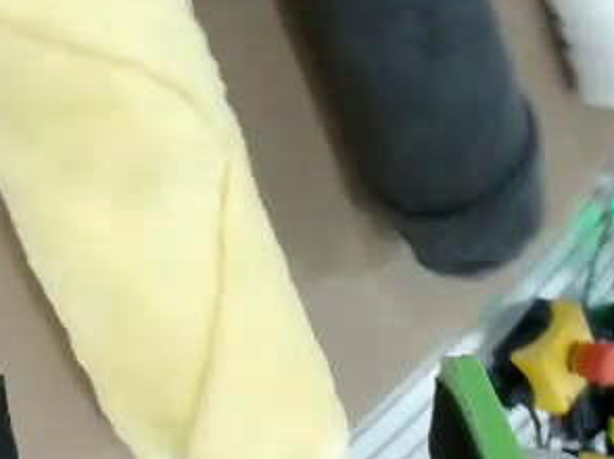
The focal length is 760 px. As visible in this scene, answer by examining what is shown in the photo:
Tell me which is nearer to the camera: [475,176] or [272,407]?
[272,407]

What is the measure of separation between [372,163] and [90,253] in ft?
0.476

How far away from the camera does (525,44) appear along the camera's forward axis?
43.0cm

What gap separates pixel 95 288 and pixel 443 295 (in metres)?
0.228

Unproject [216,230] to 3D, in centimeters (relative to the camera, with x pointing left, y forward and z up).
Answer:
(2.8, 23.2, 0.0)

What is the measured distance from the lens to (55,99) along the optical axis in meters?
0.195

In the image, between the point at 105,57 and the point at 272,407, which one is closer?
the point at 105,57

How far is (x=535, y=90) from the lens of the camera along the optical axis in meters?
0.439

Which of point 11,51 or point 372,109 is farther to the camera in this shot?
point 372,109

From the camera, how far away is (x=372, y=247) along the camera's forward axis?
367mm

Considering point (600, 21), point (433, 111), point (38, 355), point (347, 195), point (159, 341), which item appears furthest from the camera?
point (600, 21)

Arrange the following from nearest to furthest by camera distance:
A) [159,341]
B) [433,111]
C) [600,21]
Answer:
1. [159,341]
2. [433,111]
3. [600,21]

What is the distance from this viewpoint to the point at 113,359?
0.237m

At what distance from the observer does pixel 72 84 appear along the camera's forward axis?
0.194 meters

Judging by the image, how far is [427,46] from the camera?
289 millimetres

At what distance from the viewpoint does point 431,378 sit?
63.2cm

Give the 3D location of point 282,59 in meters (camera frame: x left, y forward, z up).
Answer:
(0.010, 0.322, 0.074)

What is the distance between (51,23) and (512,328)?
59.1cm

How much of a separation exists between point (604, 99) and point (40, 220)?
34.9 centimetres

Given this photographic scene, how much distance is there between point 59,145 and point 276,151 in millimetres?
135

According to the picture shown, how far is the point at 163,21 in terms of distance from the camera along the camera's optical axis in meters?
0.206

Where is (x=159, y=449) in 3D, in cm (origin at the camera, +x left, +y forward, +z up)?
(4.9, 24.9, -7.6)

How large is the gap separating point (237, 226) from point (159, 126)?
0.045 meters
